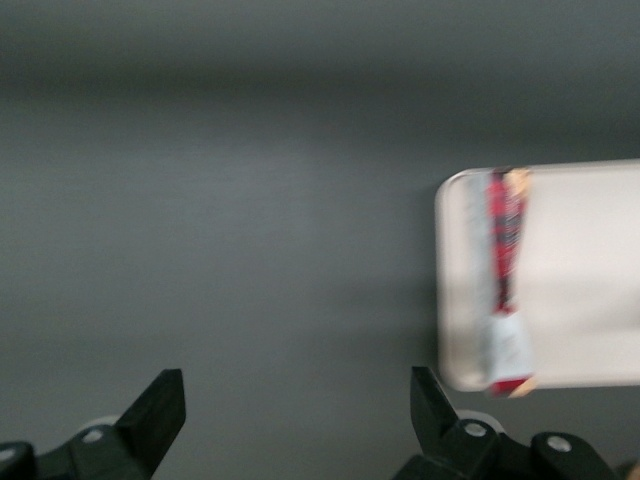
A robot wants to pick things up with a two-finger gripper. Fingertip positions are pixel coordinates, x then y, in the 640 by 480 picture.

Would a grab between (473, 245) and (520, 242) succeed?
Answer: Yes

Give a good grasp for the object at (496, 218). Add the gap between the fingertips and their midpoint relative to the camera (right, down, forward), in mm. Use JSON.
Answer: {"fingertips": [[464, 241], [531, 225]], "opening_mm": 82, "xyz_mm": [211, -14, 465]}

